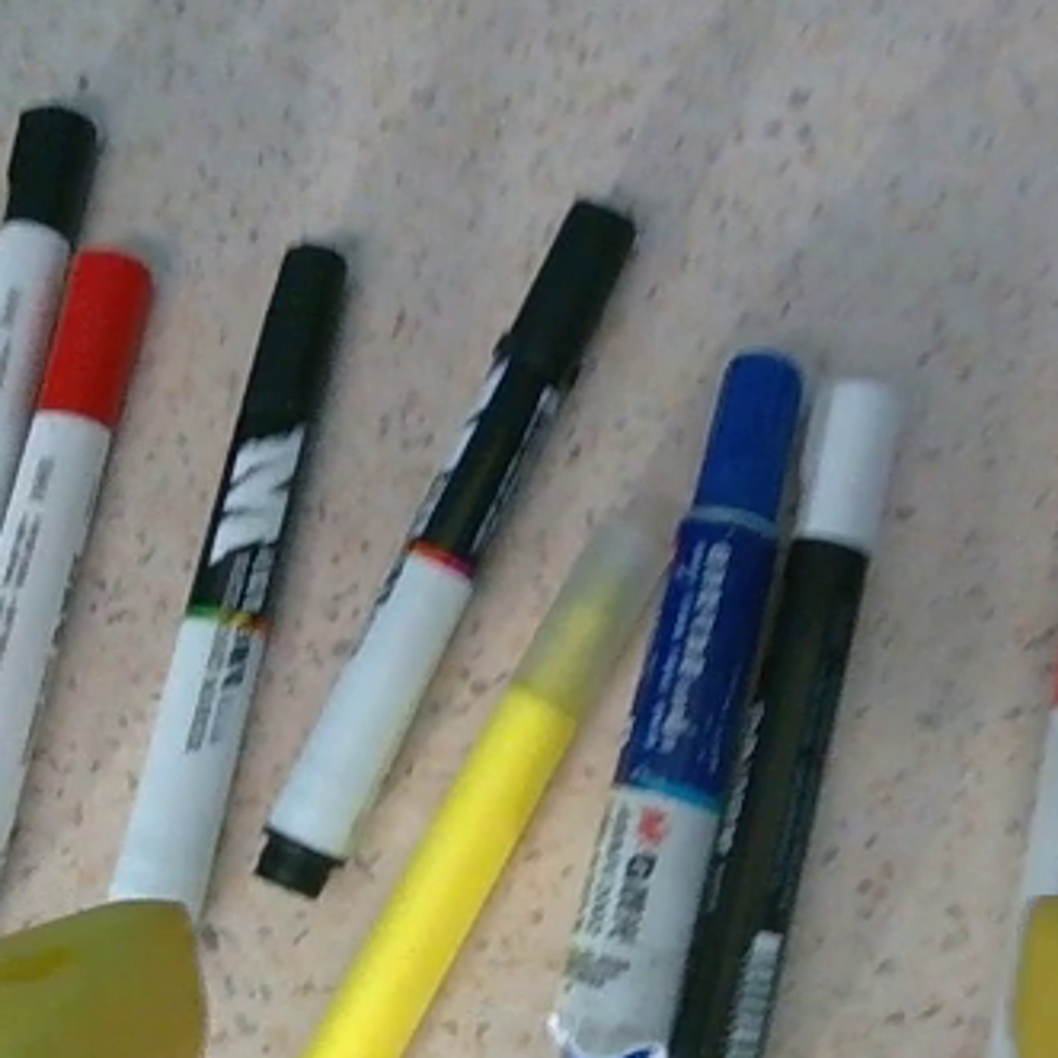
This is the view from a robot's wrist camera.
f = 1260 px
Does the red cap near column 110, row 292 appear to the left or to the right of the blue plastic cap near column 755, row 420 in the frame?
left
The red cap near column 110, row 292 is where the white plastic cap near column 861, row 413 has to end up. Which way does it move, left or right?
left
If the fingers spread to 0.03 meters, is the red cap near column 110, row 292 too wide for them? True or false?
False.
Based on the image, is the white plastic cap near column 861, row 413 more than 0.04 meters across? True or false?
False.
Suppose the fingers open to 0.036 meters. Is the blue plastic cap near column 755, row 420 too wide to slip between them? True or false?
False.
